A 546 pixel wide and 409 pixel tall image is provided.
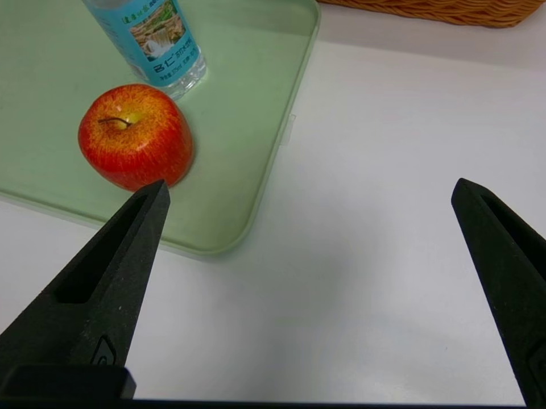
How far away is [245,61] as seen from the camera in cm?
34.8

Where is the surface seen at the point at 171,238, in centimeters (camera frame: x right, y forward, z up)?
(-8.2, 29.8, -2.8)

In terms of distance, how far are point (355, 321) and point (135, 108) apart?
0.217 m

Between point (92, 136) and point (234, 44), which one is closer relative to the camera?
point (92, 136)

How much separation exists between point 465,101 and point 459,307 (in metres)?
0.168

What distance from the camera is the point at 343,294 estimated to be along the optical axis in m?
0.265

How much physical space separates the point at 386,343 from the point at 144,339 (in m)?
0.176

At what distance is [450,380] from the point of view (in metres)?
0.237

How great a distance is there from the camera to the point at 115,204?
0.315 meters

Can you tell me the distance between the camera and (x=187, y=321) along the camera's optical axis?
0.275 metres

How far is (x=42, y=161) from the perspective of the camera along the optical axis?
34.3 cm

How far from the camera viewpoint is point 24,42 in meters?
0.400

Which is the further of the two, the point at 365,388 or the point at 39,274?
the point at 39,274

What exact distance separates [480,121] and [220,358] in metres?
0.274

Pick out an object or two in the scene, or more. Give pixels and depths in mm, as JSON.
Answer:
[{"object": "bottle", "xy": [149, 39], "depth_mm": 278}, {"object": "apple", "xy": [135, 136], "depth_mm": 253}]

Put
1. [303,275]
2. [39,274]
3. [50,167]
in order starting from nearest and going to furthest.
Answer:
[303,275] → [39,274] → [50,167]

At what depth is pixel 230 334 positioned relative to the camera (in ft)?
0.877

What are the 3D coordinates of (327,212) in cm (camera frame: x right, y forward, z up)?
(4.3, 28.8, -0.6)
